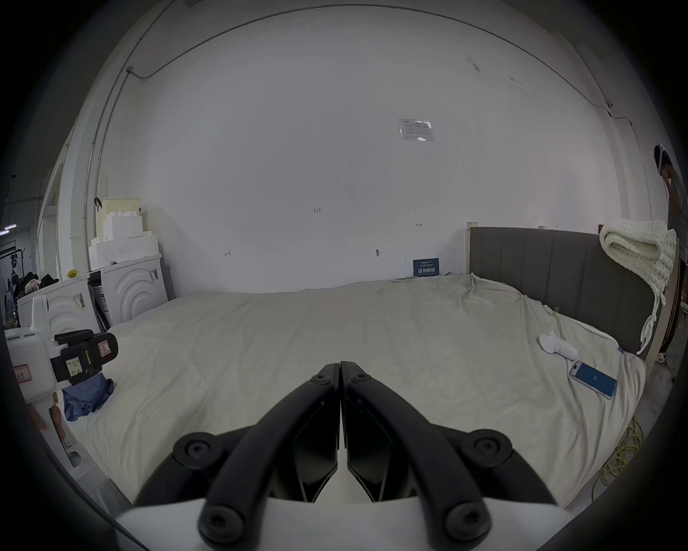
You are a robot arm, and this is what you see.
the spot at pixel (240, 324) observed depth = 0.718 meters
Euclidean distance the spot at pixel (204, 212) to the spot at pixel (185, 239) = 0.275 meters
foreground pick, the spot at pixel (250, 199) vs the spot at pixel (397, 388) = the spot at pixel (397, 388)
nearer the camera, the spot at pixel (185, 239) or the spot at pixel (252, 347) = the spot at pixel (252, 347)
3D dist the spot at pixel (252, 347) to the spot at pixel (240, 324) = 0.211 meters
